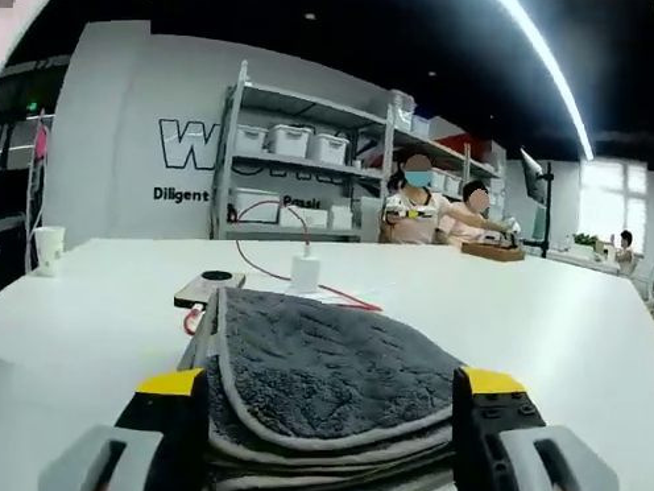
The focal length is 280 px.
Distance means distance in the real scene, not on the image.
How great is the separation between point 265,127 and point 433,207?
1.779 meters

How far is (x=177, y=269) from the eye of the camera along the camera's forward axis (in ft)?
1.614

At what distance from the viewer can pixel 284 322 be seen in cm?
18.5

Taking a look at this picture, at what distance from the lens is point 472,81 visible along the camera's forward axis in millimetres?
2595

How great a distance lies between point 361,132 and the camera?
9.804ft

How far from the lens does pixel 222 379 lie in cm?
12.0

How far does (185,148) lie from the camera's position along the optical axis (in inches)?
86.43

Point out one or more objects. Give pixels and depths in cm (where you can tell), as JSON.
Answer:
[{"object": "white charger", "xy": [305, 275], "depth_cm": 44.4}, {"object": "paper cup", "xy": [49, 248]}, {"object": "white table", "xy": [45, 330]}, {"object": "folded grey towel", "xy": [328, 376], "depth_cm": 13.9}, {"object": "phone", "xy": [211, 288]}]

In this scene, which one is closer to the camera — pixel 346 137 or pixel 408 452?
pixel 408 452

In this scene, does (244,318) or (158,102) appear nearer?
(244,318)

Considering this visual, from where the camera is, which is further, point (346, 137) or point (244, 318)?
point (346, 137)

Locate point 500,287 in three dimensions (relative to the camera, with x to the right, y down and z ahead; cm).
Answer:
(43.5, 10.3, 59.6)

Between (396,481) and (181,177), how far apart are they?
263.6cm

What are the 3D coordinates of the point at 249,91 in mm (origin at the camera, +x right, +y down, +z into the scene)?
(-616, -1232, 1929)

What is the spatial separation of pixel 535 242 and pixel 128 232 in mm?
3361

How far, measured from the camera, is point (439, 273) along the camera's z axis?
695 mm

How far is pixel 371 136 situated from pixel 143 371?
127.82 inches

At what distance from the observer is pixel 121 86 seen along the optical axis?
1584 mm
